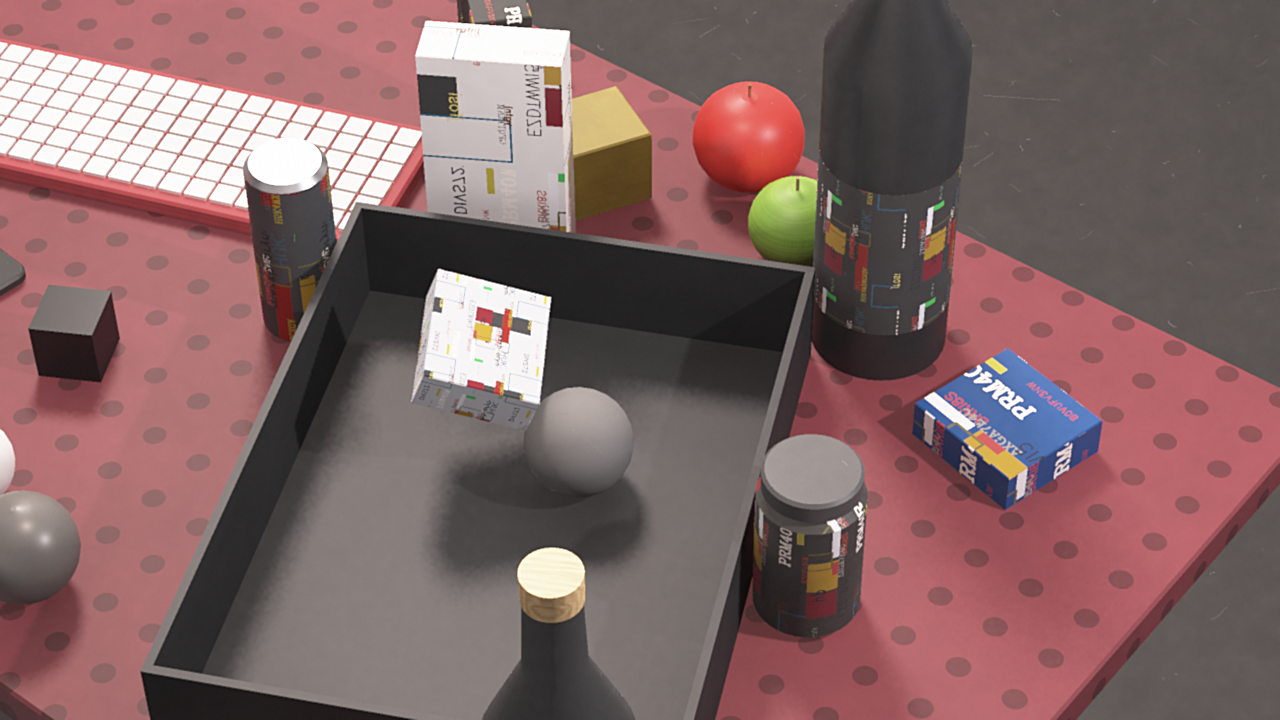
What depth would a depth sensor at the camera report for the can at (289, 227)? [feet] Leave out the unit.
Answer:
5.7
Tell me the distance between the camera and point (313, 311). [feet] Leave out the unit.
Answer:
5.6
Check whether the ball at (578, 442) lies at a greater depth than point (1202, 89).
Answer:
no
What's the depth to the box at (1006, 428)? [feet] Leave out the unit.
Answer:
5.6
Tell me how far into the scene point (41, 562) sits, measured from the camera. [feet] Leave out the unit.
Answer:
5.2
